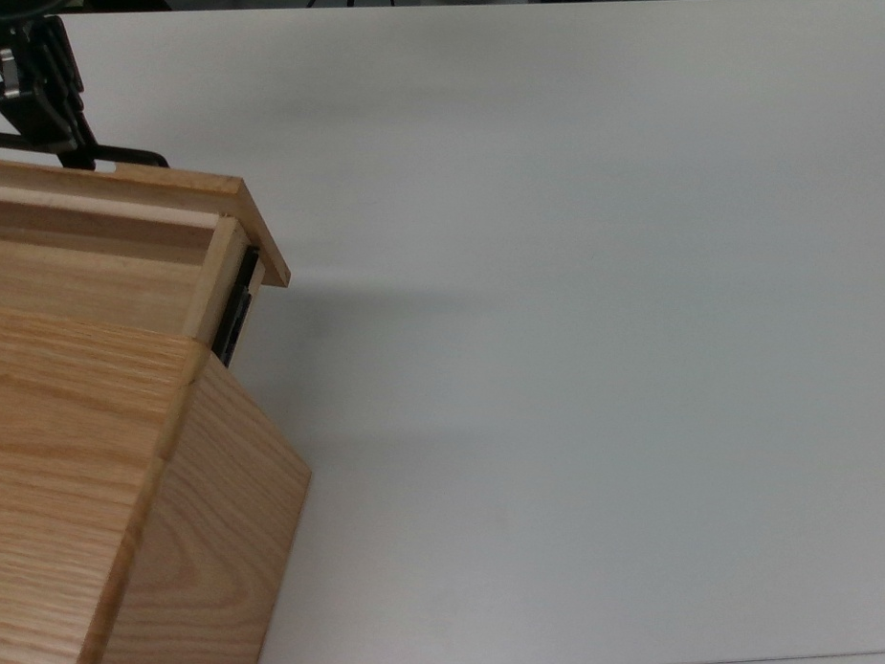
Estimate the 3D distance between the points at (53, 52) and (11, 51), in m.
0.036
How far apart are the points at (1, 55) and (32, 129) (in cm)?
5.4
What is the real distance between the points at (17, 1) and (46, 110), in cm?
7.1
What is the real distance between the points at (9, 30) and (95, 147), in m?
0.125
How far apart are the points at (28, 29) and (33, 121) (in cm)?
6.4
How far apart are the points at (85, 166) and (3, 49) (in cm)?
10.7
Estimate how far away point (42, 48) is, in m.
0.594
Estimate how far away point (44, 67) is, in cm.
60.2
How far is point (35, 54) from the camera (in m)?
0.595
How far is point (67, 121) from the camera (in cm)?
63.0
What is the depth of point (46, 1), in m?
0.576
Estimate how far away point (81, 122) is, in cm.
66.2
